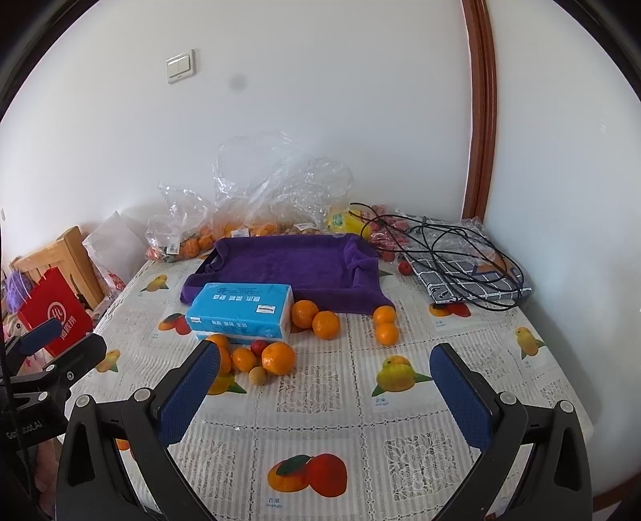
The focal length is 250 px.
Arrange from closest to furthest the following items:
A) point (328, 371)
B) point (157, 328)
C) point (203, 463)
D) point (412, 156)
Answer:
1. point (203, 463)
2. point (328, 371)
3. point (157, 328)
4. point (412, 156)

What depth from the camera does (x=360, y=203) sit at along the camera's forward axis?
67.0cm

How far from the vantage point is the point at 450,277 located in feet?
1.418

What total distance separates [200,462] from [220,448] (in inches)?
1.31

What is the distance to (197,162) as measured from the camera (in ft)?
1.890

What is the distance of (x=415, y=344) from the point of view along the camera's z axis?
0.338 metres

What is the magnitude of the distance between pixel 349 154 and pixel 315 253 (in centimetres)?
27.8

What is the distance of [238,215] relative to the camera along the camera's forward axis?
560mm

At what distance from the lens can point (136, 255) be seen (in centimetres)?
60.5

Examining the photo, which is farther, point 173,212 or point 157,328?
point 173,212

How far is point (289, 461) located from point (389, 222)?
0.529 metres

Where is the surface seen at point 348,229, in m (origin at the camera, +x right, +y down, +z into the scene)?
(0.055, -0.102, 0.576)

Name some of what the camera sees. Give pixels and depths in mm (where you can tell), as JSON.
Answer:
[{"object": "purple cloth-lined tray", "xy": [289, 263], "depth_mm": 534}, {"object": "checked cloth", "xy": [465, 265], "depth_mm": 482}, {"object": "blue tissue pack", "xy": [241, 313], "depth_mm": 326}, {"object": "red paper bag", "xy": [58, 314]}, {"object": "small tan fruit", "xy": [257, 376], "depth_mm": 287}]

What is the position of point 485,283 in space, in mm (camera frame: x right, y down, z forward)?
(317, 21, 415)

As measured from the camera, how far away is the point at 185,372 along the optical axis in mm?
78

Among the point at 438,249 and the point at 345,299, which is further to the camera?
the point at 438,249

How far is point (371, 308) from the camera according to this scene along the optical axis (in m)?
0.395

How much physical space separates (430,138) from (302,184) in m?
0.394
